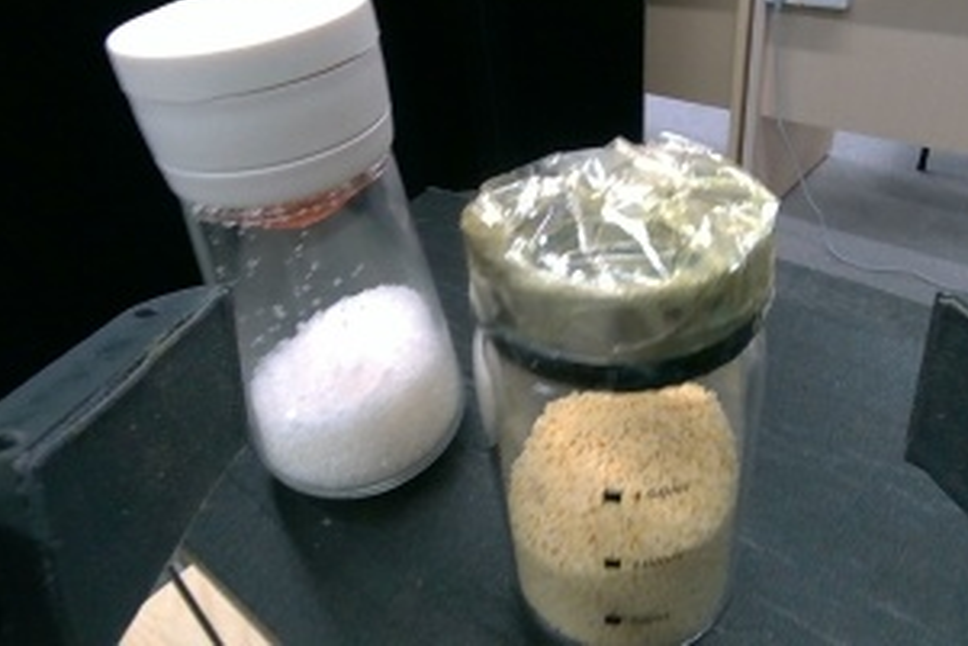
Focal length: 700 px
* **estimated width of the jar lid near (619, 236) (cm):** 5.1
